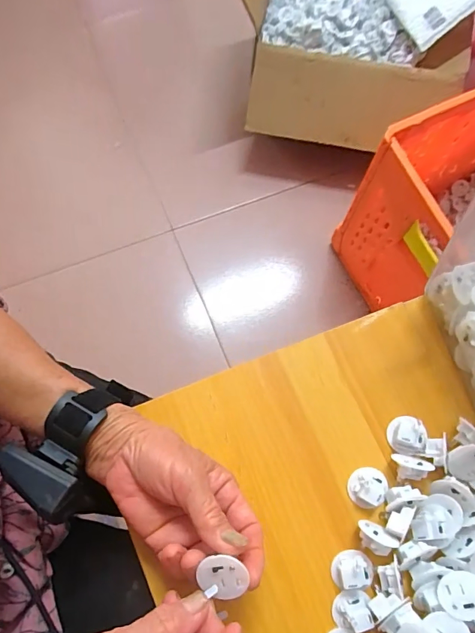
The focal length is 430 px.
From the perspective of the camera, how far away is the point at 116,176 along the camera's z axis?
1678mm

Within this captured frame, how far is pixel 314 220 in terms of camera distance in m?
1.056

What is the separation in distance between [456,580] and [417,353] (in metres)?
0.193

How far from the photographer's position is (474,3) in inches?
38.16

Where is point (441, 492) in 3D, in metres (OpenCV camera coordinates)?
(0.161, 0.144, 0.318)

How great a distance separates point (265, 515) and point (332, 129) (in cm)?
87.4

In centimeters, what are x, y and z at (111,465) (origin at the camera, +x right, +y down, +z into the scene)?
(-9.2, 11.2, 29.0)

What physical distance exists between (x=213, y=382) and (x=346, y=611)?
21.4 centimetres

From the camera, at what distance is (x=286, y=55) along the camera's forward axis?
3.278ft

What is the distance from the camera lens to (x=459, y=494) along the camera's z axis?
316 millimetres

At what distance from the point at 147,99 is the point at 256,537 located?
56.69 inches

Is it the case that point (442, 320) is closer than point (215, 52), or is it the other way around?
point (442, 320)

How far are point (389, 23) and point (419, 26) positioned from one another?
74mm

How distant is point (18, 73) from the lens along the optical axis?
5.267ft

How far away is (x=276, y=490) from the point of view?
336 millimetres

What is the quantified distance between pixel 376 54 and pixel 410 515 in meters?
0.997

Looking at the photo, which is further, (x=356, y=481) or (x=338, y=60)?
(x=338, y=60)

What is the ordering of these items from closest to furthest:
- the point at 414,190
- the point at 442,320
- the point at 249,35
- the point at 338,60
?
the point at 442,320, the point at 414,190, the point at 338,60, the point at 249,35

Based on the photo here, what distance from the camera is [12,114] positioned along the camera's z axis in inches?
65.63

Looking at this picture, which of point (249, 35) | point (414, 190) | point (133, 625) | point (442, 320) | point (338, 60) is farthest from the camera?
point (249, 35)

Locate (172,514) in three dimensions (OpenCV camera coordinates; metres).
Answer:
(-0.048, 0.149, 0.285)

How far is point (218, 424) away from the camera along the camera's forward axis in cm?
35.8
